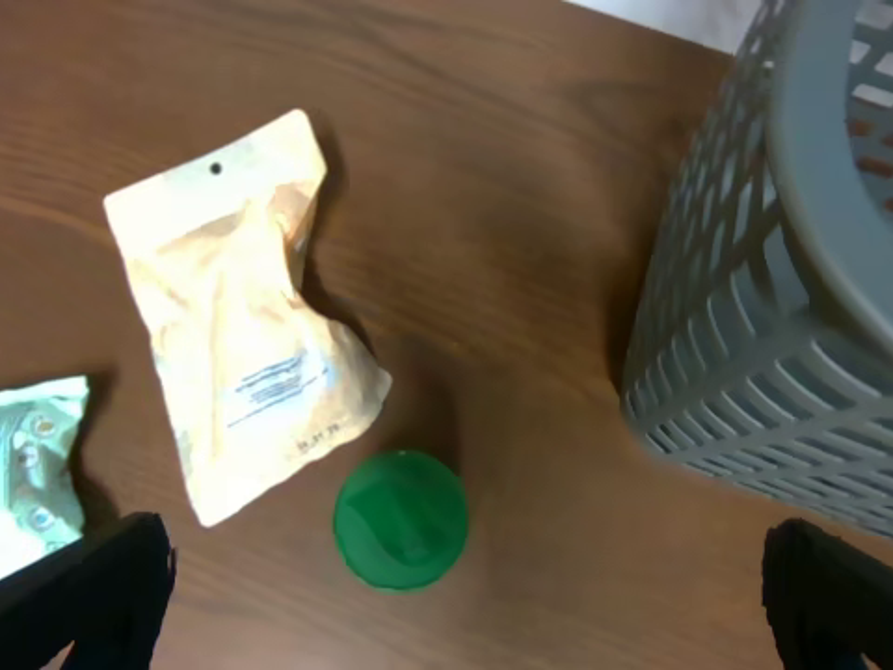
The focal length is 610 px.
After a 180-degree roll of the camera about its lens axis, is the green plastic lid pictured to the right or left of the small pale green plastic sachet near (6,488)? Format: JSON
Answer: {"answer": "left"}
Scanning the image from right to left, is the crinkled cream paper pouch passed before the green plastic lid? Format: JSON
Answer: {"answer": "no"}
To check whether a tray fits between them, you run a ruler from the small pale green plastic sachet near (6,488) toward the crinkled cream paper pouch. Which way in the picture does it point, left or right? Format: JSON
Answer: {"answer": "right"}
